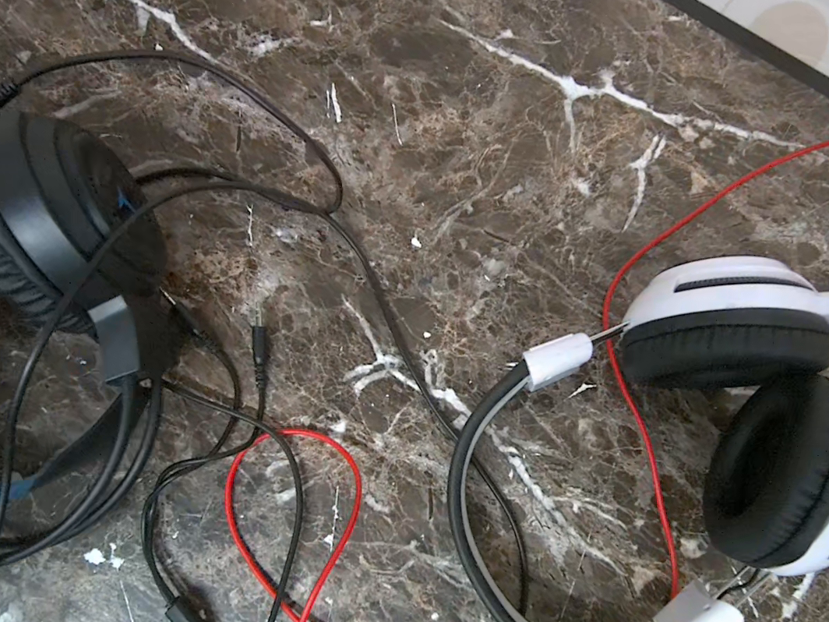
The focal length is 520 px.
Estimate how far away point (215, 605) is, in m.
0.29
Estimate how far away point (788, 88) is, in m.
0.37
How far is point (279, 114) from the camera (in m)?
0.34
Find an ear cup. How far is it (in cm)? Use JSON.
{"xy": [784, 456], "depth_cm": 24.2}
